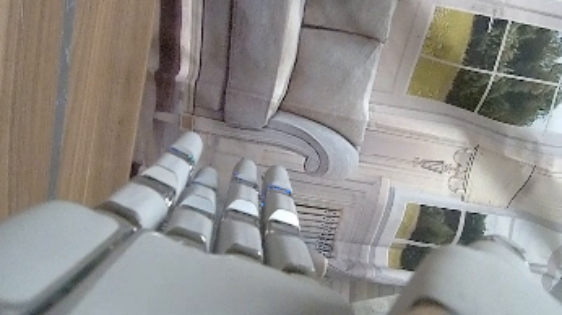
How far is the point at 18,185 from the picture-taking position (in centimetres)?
35.9

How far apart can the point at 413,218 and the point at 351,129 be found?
0.702 feet

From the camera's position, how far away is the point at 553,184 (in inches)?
26.26

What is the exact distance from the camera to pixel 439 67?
62.2cm

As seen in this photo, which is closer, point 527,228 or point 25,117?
point 25,117

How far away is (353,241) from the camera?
722mm

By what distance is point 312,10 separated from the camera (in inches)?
25.25

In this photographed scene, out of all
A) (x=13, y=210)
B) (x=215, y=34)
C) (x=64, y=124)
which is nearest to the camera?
(x=13, y=210)

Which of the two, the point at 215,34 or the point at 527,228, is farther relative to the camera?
the point at 527,228

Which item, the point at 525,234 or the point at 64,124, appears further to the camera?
the point at 525,234

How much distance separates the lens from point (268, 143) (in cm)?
66.5

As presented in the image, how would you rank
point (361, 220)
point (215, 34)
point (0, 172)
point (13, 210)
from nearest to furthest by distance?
point (0, 172), point (13, 210), point (215, 34), point (361, 220)

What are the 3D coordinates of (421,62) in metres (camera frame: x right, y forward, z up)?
(0.252, 0.630, 0.155)

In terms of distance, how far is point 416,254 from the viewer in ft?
2.424

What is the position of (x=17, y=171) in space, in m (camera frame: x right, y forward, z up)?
(-0.240, 0.352, -0.013)

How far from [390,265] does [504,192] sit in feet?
0.903

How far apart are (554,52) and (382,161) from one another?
13.27 inches

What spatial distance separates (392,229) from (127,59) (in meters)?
0.549

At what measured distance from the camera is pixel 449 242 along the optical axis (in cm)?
72.6

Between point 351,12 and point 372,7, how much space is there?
37 mm

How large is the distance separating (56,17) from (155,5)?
0.273m

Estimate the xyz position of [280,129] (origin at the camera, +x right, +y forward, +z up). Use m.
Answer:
(0.002, 0.666, 0.047)

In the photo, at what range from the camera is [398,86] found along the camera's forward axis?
0.670 metres
